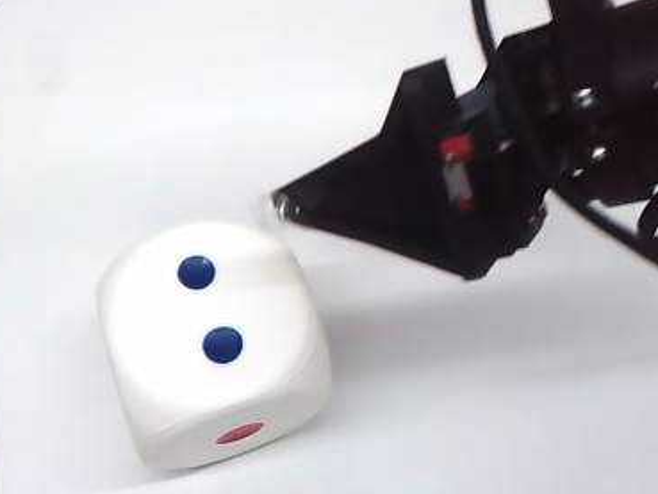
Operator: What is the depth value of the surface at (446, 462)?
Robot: 37 centimeters or so.
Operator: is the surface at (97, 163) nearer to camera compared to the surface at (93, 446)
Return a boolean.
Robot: False
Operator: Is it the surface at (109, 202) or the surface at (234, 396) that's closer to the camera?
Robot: The surface at (234, 396) is nearer.
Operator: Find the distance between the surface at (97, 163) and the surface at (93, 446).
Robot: Roughly 15 centimeters.
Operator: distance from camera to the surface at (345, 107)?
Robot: Roughly 45 centimeters from the viewpoint.
